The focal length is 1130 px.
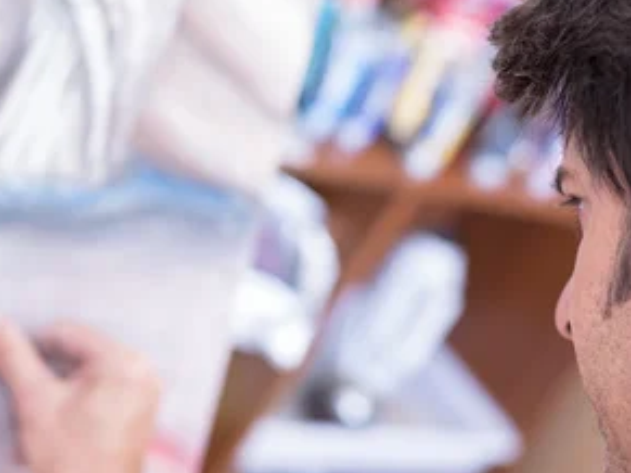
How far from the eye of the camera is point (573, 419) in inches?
78.4

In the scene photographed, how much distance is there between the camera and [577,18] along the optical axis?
2.55 ft

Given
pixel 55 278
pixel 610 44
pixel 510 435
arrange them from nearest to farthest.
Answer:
pixel 610 44, pixel 55 278, pixel 510 435

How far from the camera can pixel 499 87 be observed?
0.87m

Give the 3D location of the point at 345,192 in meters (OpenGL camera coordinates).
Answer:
(0.04, 0.06, -1.47)

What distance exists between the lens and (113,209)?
0.95 metres

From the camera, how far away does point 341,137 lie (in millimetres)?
1336

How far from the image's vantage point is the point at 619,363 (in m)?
0.79

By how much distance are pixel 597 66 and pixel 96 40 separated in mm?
379

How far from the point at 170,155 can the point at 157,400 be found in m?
0.23

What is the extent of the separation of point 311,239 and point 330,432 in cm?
35

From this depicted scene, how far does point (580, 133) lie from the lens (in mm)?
797

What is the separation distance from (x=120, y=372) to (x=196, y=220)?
0.15 meters

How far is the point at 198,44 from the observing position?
95 cm

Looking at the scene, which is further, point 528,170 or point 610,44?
point 528,170

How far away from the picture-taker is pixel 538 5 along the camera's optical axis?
82 cm

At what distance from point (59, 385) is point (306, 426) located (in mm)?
700

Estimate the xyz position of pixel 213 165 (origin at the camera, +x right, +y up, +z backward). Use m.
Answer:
(-0.09, 0.06, -1.00)

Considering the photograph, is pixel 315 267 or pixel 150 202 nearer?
pixel 150 202

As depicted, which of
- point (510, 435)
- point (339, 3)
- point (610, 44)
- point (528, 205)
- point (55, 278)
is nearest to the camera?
point (610, 44)

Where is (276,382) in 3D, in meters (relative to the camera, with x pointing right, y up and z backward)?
(-0.05, -0.18, -1.40)

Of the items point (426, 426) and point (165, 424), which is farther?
point (426, 426)

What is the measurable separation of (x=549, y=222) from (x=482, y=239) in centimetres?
17
